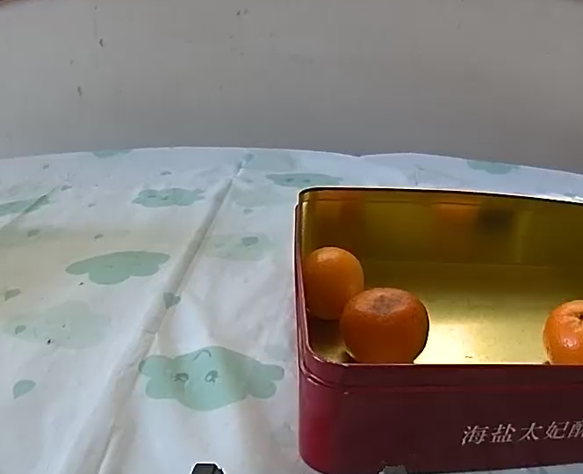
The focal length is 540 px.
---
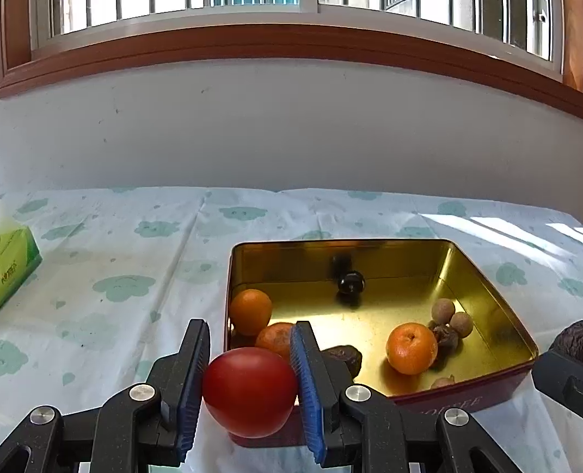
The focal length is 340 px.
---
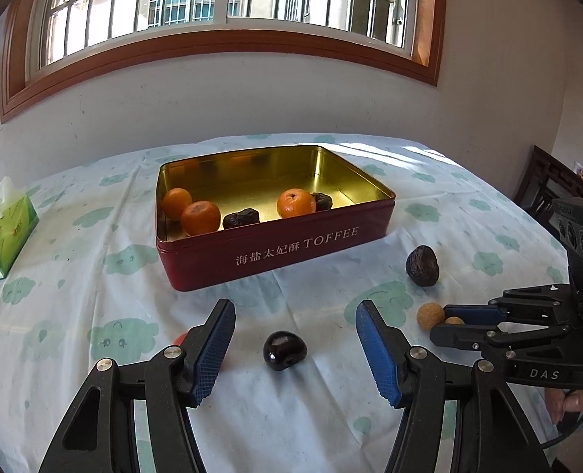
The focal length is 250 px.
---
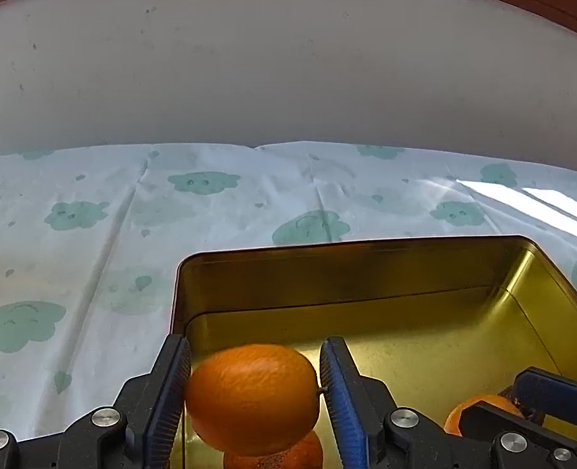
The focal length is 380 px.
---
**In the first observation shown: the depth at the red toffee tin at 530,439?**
181 mm.

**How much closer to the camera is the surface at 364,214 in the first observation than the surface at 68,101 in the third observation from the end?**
242 mm.

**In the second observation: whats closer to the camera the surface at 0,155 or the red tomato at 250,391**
The red tomato at 250,391.

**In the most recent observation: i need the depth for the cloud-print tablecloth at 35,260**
249 mm.

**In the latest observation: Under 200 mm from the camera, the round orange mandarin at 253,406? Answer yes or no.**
Yes.

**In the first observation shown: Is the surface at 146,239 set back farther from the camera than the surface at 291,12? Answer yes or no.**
No.

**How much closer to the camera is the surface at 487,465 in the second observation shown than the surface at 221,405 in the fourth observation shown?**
40 mm.

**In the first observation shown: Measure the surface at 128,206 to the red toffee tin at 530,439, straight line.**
361 mm.

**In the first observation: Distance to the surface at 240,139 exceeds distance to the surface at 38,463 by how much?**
523 mm.

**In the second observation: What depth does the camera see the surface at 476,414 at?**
206 mm.

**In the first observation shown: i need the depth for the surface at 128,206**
441 mm.

